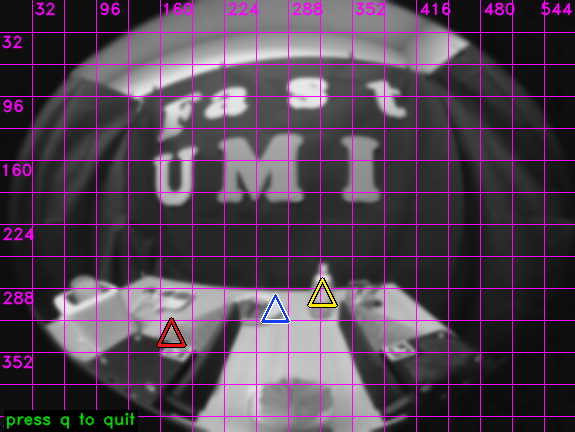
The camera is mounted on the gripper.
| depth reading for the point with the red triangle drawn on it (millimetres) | 81 |
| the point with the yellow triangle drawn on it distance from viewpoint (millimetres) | 466 |
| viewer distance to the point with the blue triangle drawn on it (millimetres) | 533 |
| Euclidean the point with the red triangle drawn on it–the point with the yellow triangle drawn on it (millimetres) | 443 |
